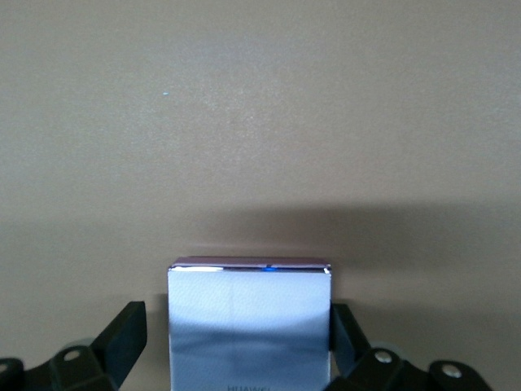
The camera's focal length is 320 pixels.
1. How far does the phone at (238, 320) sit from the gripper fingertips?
2.7 centimetres.
